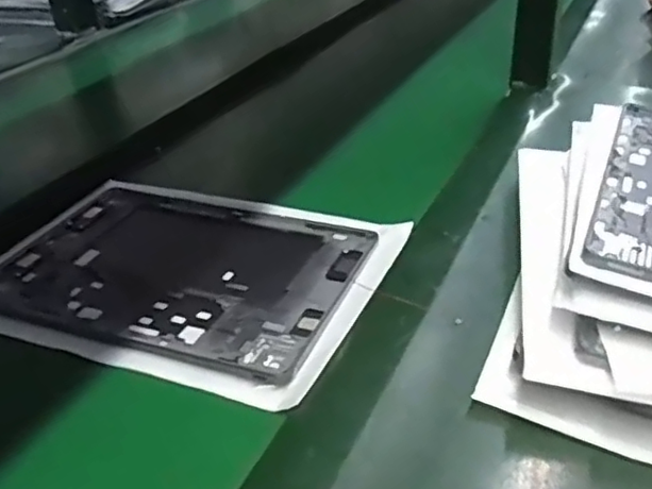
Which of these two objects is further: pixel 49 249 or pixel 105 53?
pixel 105 53

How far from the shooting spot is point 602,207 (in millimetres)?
419

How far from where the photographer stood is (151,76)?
128.7 centimetres

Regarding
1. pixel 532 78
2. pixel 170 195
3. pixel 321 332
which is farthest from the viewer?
pixel 532 78

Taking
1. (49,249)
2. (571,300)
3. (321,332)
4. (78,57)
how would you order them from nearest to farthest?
(571,300) < (321,332) < (49,249) < (78,57)

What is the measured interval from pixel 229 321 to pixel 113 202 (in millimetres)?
210

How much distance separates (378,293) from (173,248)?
0.178 meters

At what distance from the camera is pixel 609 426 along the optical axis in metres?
0.341

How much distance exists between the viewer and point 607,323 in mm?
355

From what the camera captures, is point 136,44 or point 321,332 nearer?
point 321,332

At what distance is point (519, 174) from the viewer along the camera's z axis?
0.537 meters

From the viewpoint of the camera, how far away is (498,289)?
439 mm

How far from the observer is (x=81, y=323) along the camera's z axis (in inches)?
17.48

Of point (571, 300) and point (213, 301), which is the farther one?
point (213, 301)

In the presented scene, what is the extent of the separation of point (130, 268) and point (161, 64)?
89.1cm

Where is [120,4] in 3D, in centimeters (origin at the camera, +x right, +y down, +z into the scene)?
(-32.7, -38.3, 106.1)

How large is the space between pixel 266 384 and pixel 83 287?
17.8cm

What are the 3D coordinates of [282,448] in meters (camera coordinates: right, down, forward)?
(-0.022, 0.104, 0.336)

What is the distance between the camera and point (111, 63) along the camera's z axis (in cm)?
110.8

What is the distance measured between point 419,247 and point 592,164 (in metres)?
0.144

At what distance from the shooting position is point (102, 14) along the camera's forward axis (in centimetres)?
102.9

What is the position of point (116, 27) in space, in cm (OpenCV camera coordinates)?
(-33.1, -34.4, 105.2)

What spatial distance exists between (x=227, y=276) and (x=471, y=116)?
15.27 inches
